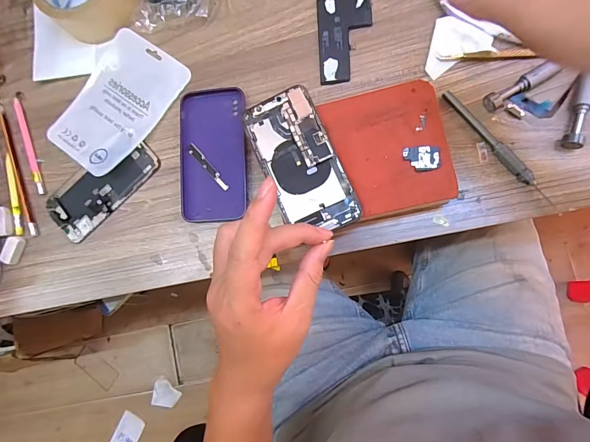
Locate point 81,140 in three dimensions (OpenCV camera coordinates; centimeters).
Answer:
(-24.6, -9.3, 42.1)

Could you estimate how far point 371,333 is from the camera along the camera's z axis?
51.3 centimetres

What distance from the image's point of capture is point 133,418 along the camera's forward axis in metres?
1.147

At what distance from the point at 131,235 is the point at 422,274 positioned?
0.418 metres

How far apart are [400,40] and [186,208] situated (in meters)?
0.287

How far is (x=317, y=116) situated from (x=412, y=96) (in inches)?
3.49

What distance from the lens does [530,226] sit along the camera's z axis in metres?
0.537

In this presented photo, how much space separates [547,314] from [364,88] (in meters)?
0.376

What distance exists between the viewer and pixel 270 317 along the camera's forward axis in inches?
10.57

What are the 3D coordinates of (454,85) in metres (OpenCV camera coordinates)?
(0.161, -0.137, 0.369)

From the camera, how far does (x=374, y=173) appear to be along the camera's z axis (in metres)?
0.335

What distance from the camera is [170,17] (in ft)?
1.385

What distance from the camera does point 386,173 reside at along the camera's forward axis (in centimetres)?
33.3

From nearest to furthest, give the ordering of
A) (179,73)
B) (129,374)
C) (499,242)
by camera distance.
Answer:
(179,73) < (499,242) < (129,374)

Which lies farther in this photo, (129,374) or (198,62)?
(129,374)

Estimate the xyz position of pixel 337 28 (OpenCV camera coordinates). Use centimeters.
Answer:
(4.5, -20.5, 38.9)

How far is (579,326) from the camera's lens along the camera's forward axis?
104.0 centimetres

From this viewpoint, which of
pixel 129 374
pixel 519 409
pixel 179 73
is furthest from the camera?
pixel 129 374

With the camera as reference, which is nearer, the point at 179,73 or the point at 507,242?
the point at 179,73

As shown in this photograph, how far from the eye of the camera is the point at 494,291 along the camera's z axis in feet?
1.585

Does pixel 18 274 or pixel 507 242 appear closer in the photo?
pixel 18 274

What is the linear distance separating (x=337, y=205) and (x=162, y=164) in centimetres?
20.6

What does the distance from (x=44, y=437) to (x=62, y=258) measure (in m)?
1.146
